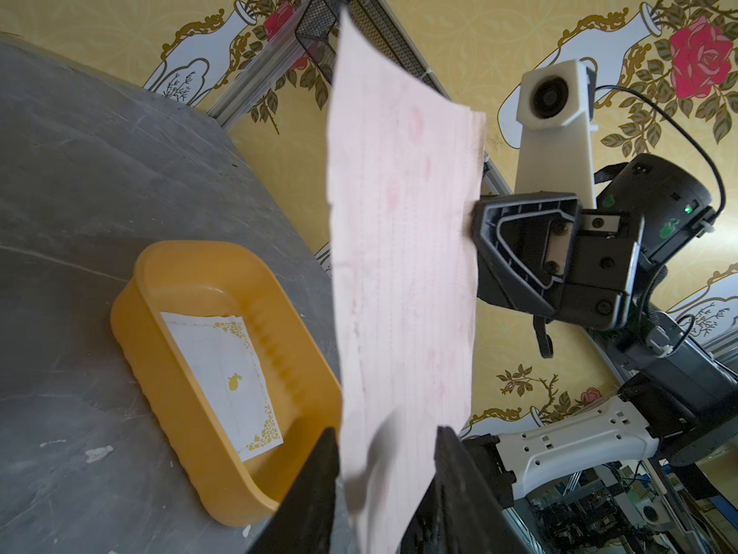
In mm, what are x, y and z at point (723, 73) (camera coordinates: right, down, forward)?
(662, -355, 531)

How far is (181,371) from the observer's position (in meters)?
0.227

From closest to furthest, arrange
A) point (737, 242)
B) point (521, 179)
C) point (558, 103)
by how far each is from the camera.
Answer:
point (558, 103) → point (521, 179) → point (737, 242)

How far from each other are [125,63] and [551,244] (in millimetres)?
651

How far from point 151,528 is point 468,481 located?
10.01 inches

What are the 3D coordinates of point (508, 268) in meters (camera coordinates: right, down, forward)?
(0.069, -0.004, 0.149)

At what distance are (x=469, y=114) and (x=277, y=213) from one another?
578 mm

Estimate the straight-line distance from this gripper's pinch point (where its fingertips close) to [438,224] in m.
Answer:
0.071

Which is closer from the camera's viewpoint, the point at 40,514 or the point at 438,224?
the point at 438,224

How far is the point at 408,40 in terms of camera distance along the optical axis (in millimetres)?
578

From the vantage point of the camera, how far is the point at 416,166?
9.2 centimetres

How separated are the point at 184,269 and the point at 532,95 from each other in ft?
1.093

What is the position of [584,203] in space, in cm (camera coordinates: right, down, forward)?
(12.3, -3.9, 16.8)

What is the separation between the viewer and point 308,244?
0.752 metres

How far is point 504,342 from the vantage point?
707mm

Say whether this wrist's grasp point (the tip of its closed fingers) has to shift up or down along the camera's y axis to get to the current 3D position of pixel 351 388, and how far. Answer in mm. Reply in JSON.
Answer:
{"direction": "up", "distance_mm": 20}

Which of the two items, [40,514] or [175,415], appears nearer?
[40,514]

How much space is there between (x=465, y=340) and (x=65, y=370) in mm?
276

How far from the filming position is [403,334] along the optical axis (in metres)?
0.103

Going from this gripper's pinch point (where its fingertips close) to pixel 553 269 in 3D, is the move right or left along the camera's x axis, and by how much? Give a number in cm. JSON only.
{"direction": "right", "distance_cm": 9.5}

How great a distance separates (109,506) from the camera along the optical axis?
0.690 ft

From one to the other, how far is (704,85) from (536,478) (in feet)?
2.399

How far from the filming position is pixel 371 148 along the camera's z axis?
70 millimetres

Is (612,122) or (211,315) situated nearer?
(211,315)

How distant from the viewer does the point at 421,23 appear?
61.7cm

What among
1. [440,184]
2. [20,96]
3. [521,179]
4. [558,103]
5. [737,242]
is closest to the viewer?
[440,184]

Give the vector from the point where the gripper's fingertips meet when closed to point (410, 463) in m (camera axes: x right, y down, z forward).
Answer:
(0.011, 0.018, 0.021)
